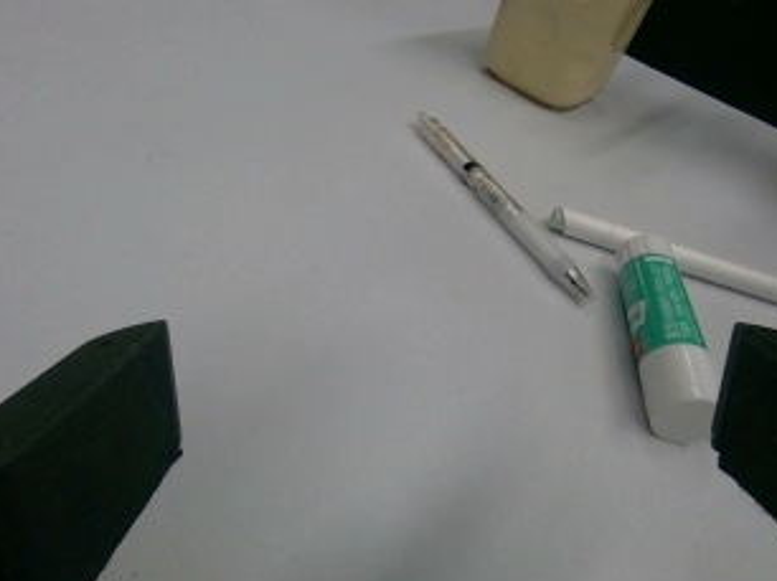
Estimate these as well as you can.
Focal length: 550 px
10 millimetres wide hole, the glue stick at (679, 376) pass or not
no
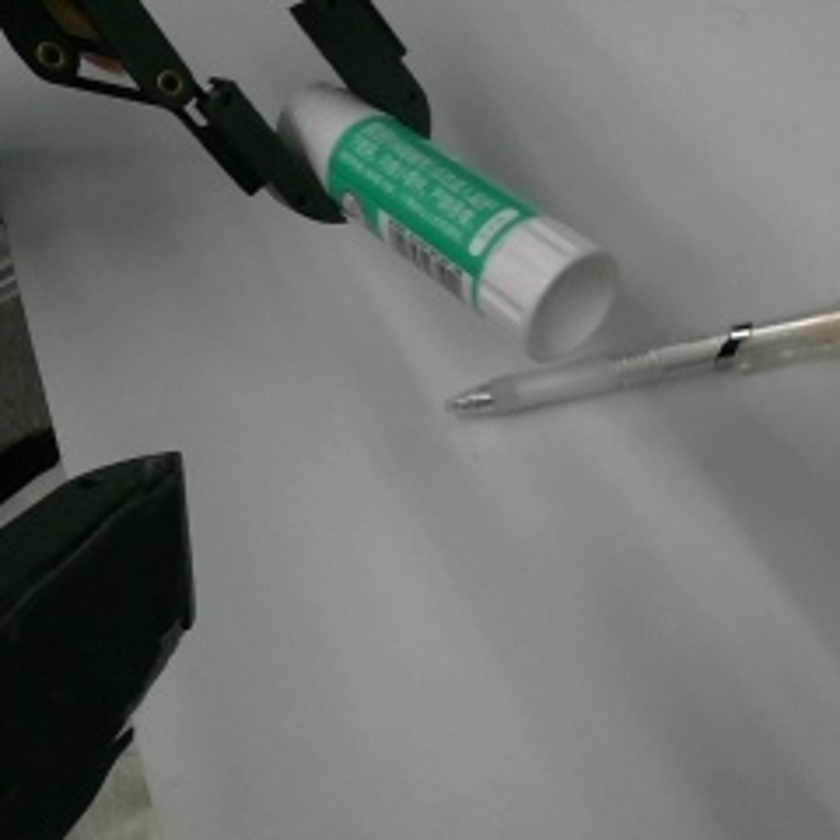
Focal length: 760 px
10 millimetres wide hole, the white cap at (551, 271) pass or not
no
